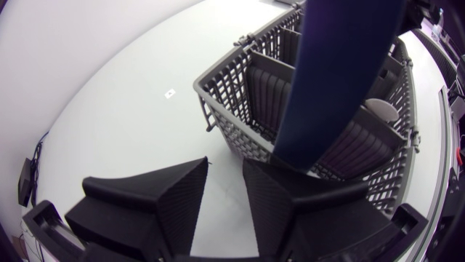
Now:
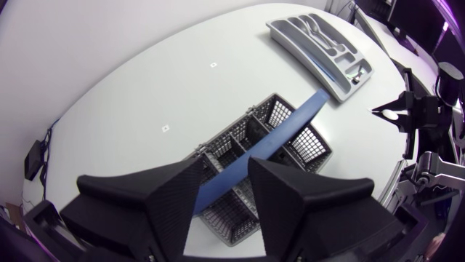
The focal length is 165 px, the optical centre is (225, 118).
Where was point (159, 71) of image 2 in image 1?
[159, 45]
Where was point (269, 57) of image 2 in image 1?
[281, 12]
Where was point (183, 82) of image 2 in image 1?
[190, 45]
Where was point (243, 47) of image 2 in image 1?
[251, 9]
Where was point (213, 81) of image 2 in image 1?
[226, 36]
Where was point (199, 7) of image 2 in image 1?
out of view
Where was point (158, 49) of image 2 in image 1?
[156, 31]
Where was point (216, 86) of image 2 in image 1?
[231, 39]
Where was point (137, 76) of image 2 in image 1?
[134, 57]
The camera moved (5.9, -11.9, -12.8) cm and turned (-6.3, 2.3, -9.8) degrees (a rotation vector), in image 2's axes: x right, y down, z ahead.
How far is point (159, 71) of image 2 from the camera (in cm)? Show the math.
In image 1: (159, 45)
Lens distortion: too large to triangulate
Depth ≈ 49.1 cm
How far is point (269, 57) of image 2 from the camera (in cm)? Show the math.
In image 1: (281, 12)
Lens distortion: too large to triangulate
Depth ≈ 48.0 cm
